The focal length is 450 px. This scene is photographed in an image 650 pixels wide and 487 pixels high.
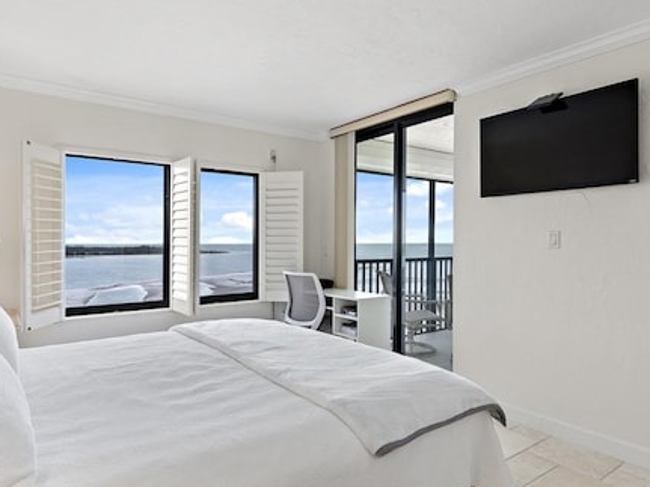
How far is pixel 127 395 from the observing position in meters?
1.65

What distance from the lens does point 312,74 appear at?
3.35m

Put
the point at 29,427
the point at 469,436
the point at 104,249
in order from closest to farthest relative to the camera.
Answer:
the point at 29,427, the point at 469,436, the point at 104,249

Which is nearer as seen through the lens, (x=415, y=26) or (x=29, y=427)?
(x=29, y=427)

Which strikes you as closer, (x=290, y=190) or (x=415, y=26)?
(x=415, y=26)

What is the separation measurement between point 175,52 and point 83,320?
235 cm

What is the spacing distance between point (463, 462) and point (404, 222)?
2.88m

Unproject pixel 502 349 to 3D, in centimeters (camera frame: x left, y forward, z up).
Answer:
(-131, 338, -78)

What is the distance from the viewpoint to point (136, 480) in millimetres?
1097

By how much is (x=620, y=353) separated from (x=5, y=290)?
427 centimetres

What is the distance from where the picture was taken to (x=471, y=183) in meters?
3.59

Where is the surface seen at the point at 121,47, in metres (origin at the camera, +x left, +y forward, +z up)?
(1.31, 2.83, 1.26)

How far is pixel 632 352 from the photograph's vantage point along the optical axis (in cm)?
273

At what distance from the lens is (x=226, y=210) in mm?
4696

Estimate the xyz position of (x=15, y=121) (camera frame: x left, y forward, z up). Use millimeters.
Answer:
(2414, 3390, 952)

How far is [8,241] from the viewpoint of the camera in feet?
11.0

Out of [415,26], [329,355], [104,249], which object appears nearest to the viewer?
[329,355]

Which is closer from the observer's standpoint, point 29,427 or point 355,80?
point 29,427

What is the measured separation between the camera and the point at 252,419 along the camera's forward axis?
4.70 ft

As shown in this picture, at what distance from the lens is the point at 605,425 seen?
282cm

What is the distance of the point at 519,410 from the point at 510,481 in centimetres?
166

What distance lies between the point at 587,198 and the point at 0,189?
4.17 m

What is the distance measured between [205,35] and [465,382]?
7.83 feet
